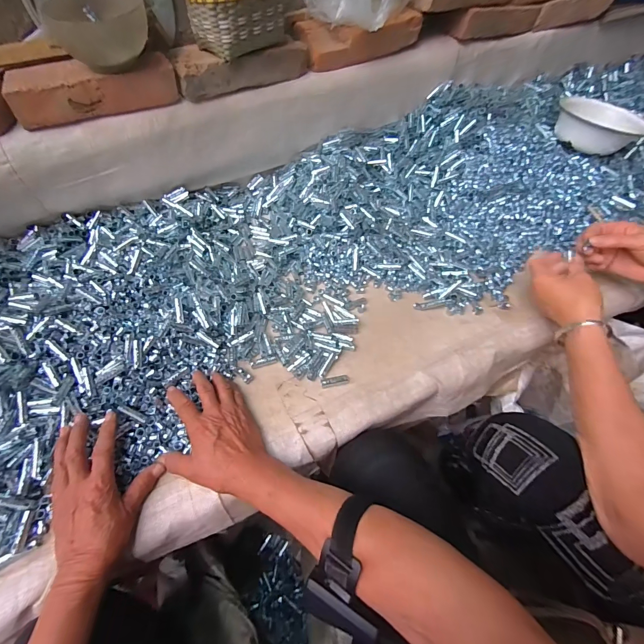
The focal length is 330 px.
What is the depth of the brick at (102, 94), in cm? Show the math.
Edge pixels: (6, 103), (174, 72)
Physical span: about 26.8 cm
Span in the image = sqrt((174 - 6)^2 + (103 - 72)^2) = 171 px
Distance from the camera = focal length * physical span / span in the image = 330 * 26.8 / 171 = 51.7 cm
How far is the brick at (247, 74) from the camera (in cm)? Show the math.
Edge pixels: (177, 79), (306, 47)
Physical span: about 23.9 cm
Span in the image = sqrt((306 - 177)^2 + (79 - 47)^2) = 133 px
Distance from the camera = focal length * physical span / span in the image = 330 * 23.9 / 133 = 59.3 cm
